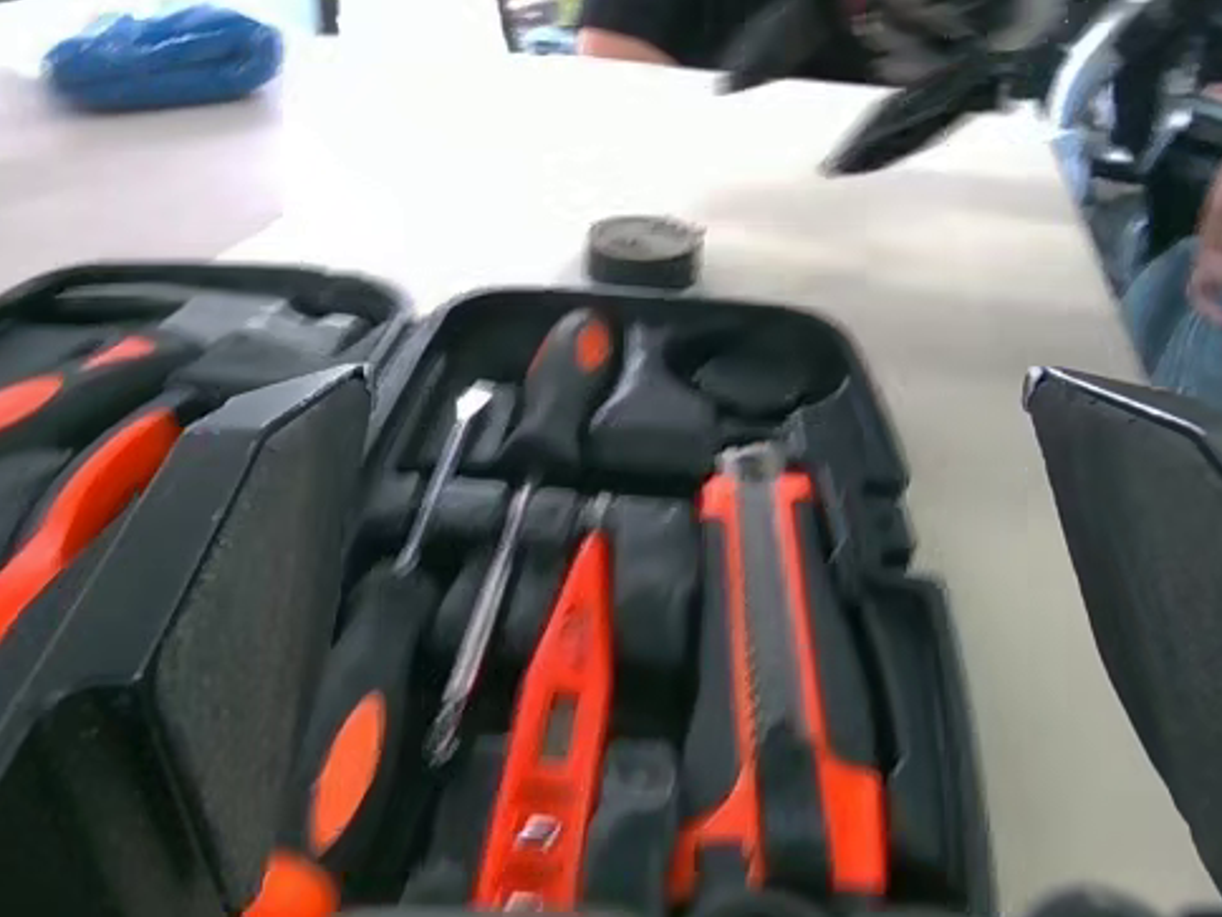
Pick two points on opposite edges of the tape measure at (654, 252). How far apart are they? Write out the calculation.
Real span ≈ 4.8 cm
Opposite edges: (589, 246), (700, 257)
Apparent span = √((700 − 589)² + (257 − 246)²) = 112 px
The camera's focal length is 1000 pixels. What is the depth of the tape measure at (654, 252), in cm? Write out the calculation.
Distance = focal length × real span / apparent span = 1000 × 4.8 / 112 = 42.9 cm
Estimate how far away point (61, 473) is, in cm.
25.3
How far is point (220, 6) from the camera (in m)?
0.699
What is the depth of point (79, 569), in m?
0.065
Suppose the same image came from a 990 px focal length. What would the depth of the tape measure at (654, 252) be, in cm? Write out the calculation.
Distance = focal length × real span / apparent span = 990 × 4.8 / 112 = 42.4 cm
